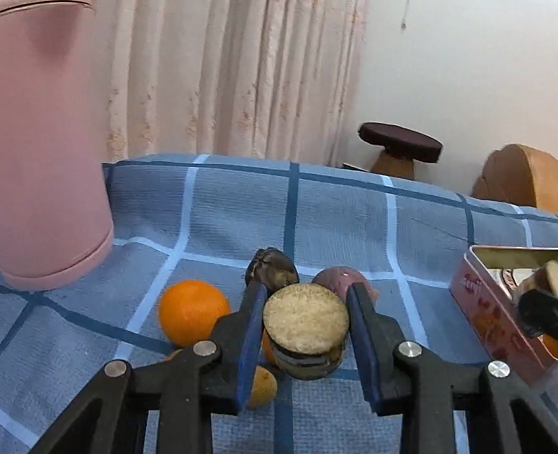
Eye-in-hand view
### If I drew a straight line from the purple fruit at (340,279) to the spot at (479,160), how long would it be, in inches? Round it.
100

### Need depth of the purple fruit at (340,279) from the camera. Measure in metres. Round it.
0.19

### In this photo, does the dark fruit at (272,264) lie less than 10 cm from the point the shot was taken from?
no

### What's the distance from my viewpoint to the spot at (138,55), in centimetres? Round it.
79

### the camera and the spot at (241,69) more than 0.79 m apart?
yes

